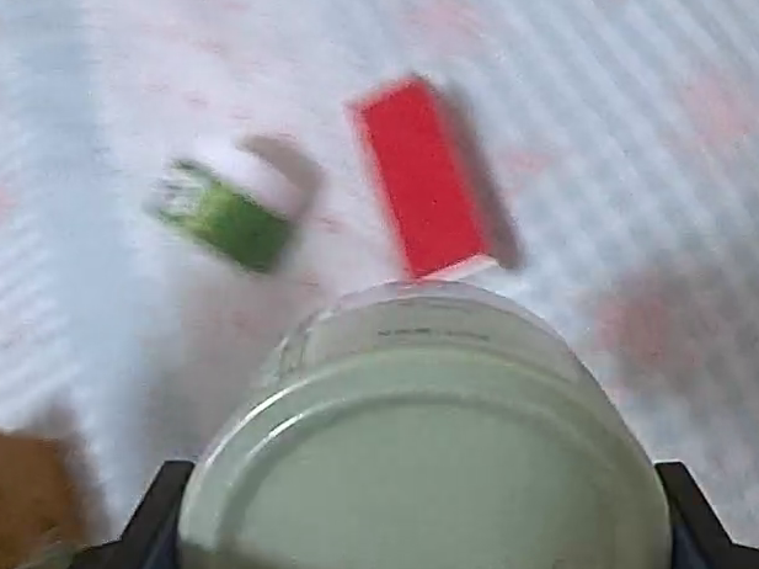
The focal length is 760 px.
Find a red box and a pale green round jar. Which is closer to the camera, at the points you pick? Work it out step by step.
Red box: at (431, 181), depth ≈ 34.0 cm
Pale green round jar: at (431, 538), depth ≈ 9.2 cm
Compare the depths: 9.2 < 34.0
Closer: pale green round jar
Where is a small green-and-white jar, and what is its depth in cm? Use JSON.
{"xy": [240, 200], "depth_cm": 35.4}
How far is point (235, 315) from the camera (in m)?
0.39
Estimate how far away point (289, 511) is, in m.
0.09
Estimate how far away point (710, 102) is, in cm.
33.4
